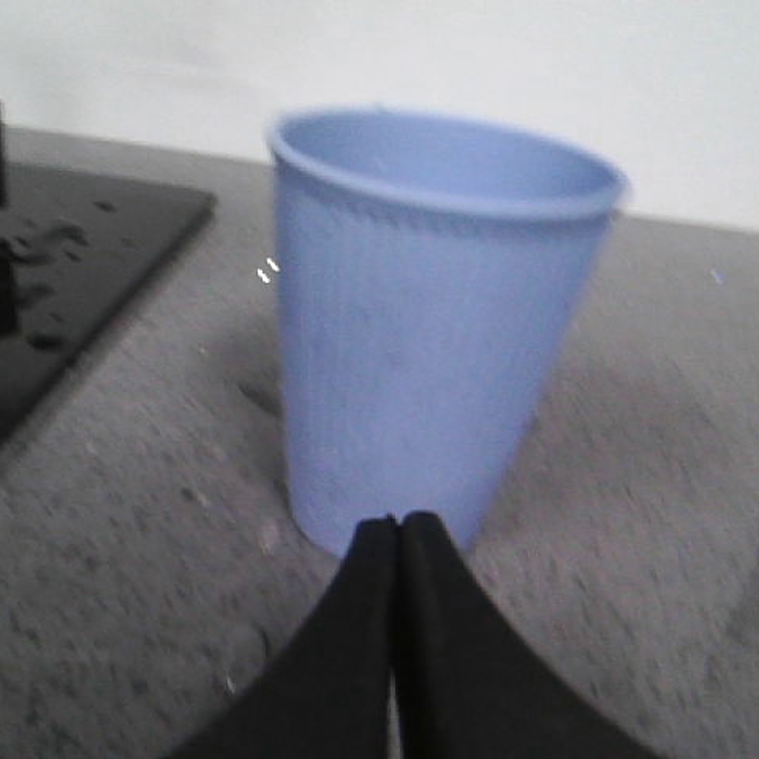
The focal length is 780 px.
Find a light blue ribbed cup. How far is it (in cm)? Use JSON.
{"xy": [440, 237], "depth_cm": 15.5}
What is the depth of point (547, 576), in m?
0.217
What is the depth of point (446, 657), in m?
0.076
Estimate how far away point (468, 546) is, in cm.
22.2
